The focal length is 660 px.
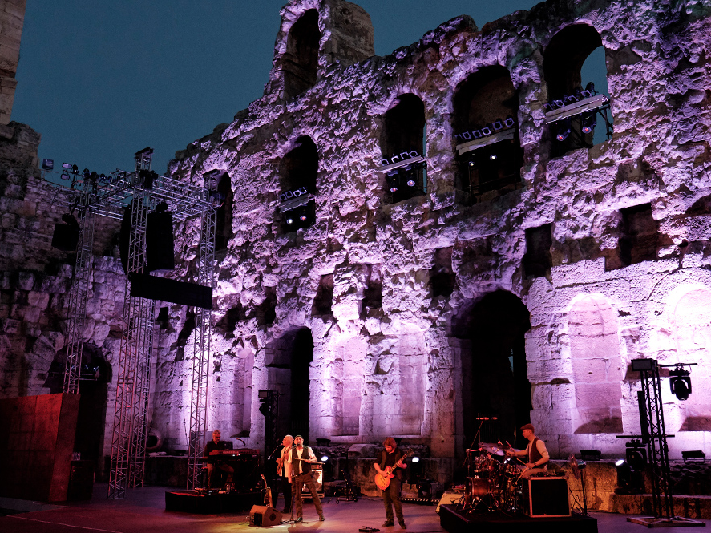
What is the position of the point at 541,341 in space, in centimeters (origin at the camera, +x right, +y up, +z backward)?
(328, -133, -1141)

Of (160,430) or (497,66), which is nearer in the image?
(497,66)

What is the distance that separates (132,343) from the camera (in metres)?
16.3

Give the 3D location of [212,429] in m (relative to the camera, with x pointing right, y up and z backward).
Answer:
(-3.53, -4.04, -16.62)

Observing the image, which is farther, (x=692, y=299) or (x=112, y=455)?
(x=112, y=455)

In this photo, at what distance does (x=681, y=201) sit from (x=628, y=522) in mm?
5039

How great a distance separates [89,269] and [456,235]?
9.01 meters

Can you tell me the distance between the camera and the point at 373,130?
1499 centimetres

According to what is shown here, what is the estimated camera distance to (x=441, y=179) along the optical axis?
530 inches

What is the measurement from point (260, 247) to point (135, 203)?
3179mm

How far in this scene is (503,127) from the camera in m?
13.4

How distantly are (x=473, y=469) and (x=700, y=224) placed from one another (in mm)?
5188

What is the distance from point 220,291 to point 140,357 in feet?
8.81

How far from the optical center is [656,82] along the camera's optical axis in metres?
10.8

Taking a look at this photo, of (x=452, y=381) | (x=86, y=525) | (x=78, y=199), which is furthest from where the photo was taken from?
(x=78, y=199)

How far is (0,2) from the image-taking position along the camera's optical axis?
2078 cm

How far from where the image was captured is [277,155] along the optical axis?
17.1 m

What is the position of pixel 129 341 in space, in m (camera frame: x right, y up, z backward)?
(-4.81, -1.59, -14.41)

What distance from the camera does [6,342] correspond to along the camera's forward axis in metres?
16.7

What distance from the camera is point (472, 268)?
12.6 m

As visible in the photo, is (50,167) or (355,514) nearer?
(355,514)

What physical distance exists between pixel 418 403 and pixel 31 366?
32.8 feet

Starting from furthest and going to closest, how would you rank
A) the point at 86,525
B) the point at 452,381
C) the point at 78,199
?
the point at 78,199
the point at 452,381
the point at 86,525
